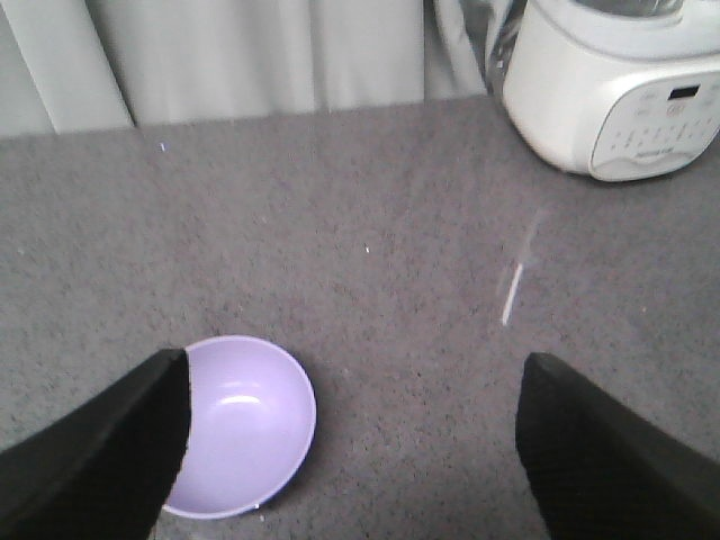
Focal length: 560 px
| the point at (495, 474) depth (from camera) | 444 millimeters |
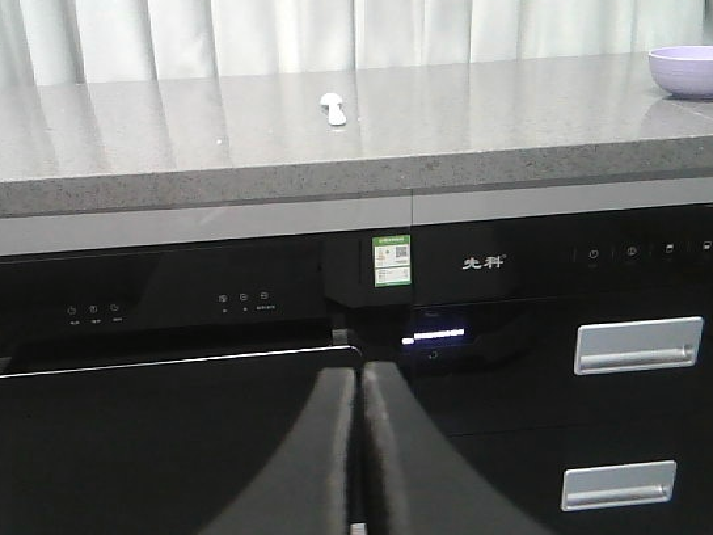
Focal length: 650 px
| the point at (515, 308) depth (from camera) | 819 millimeters |
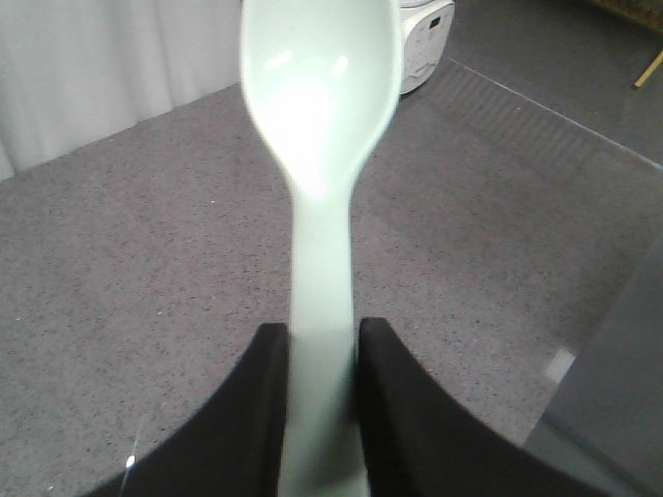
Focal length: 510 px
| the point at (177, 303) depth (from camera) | 558 millimeters |
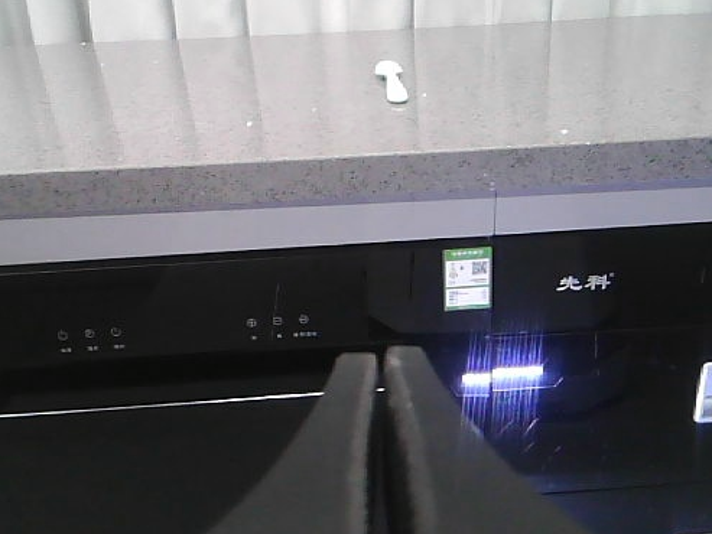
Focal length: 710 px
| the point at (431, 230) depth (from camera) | 646 millimeters |
